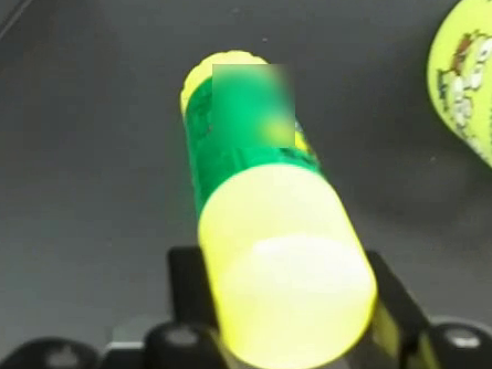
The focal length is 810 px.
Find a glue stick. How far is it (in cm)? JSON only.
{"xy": [251, 128], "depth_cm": 18.6}
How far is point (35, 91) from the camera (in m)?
0.381
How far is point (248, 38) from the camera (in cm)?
37.1
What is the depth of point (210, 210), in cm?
16.6
